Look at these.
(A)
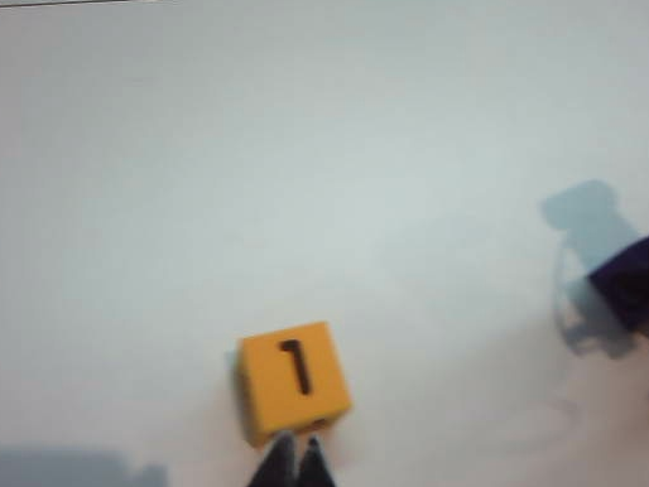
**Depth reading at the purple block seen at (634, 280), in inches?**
The depth is 16.1 in.

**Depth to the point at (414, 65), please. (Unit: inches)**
About 20.9 in from the camera.

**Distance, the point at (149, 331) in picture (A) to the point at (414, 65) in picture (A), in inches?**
Somewhere around 13.3 in.

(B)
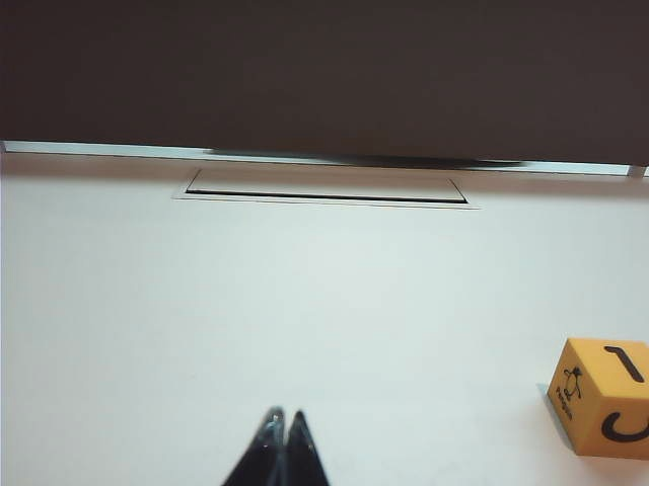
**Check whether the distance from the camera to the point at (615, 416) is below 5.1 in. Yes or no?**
No

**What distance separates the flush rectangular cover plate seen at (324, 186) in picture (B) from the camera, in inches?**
Estimated at 26.0 in.

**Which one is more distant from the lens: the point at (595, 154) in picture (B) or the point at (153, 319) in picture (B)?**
The point at (595, 154) in picture (B) is farther.

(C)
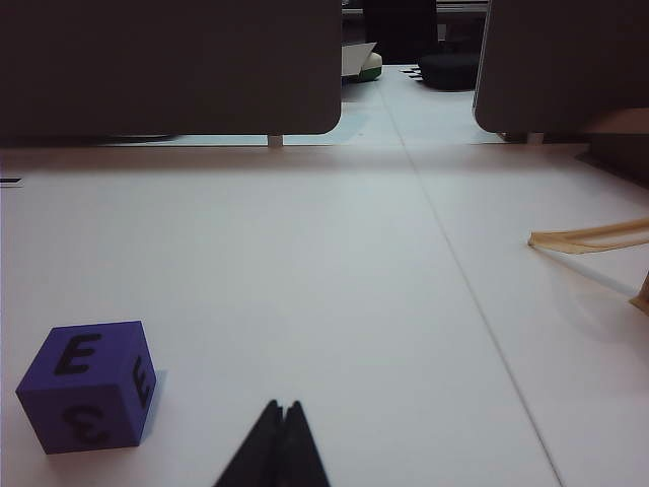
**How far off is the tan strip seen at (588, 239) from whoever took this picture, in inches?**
Depth: 18.5 in.

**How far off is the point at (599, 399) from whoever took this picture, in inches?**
Its depth is about 11.7 in.

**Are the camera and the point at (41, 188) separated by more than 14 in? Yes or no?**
Yes

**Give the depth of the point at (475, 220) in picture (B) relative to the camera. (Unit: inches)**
Looks like 23.0 in.

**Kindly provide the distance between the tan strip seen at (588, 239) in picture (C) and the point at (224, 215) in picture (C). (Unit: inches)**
Around 15.2 in, point to point.

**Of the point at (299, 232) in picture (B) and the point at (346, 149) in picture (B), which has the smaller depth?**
The point at (299, 232) in picture (B) sits closer.

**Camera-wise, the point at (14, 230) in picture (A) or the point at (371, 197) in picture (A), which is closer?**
The point at (14, 230) in picture (A) is in front.

